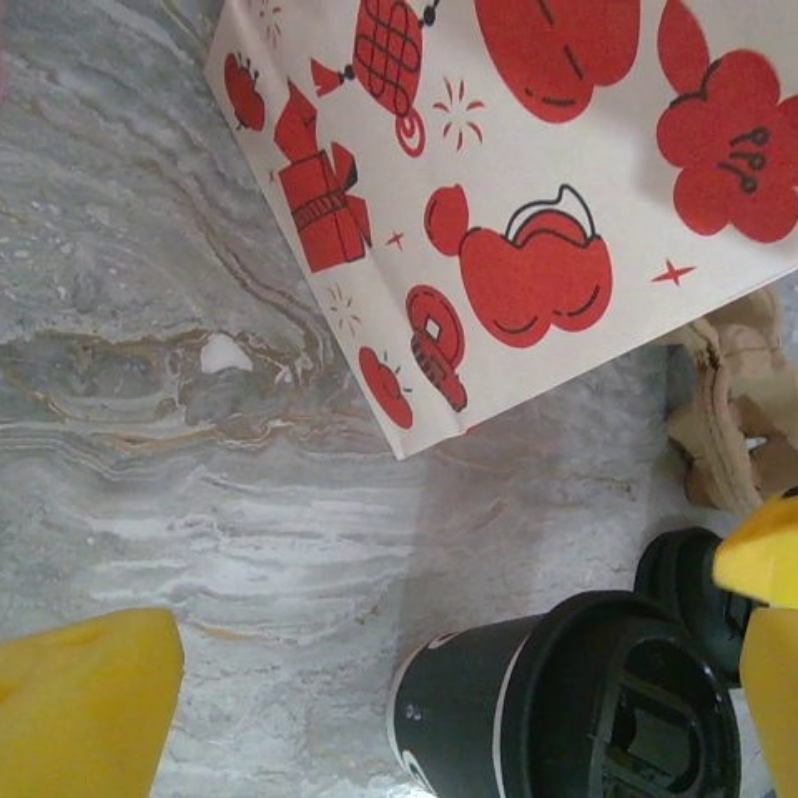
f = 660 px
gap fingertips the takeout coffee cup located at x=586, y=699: 10.2 cm
